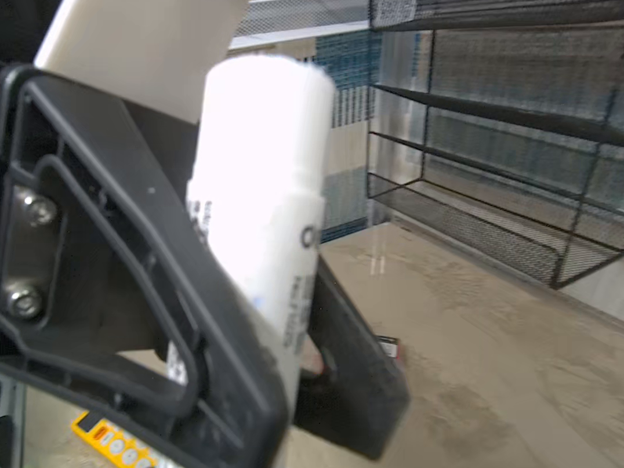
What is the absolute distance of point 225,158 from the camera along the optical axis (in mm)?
63

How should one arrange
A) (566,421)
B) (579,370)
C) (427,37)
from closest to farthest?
(566,421), (579,370), (427,37)

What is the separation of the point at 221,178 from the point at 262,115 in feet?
0.036

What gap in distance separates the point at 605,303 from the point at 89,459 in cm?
67.7

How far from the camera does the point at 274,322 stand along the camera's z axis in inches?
2.40

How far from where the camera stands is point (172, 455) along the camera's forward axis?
2.14 inches

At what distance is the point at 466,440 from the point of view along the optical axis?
42.3 cm

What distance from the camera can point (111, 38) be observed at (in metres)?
0.093

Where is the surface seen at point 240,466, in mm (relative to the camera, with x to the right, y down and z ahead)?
(-9, 28, 48)

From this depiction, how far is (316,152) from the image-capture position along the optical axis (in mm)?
68

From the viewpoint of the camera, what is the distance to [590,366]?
0.525 m

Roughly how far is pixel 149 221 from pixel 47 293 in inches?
1.70

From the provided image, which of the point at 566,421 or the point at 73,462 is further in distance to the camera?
the point at 566,421

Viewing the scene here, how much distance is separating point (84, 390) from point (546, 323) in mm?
627

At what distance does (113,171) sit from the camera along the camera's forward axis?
0.210 ft

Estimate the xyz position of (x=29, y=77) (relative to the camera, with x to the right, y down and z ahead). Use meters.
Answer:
(-0.060, -0.032, 0.075)

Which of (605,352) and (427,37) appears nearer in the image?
(605,352)

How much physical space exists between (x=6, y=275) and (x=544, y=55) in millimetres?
689

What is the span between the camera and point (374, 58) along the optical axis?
790 mm

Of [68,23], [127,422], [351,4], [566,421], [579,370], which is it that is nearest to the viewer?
[127,422]

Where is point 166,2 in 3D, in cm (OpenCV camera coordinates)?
(-3.8, -5.6, 10.0)

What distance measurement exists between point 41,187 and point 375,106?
0.806 meters

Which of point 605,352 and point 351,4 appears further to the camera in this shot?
point 351,4
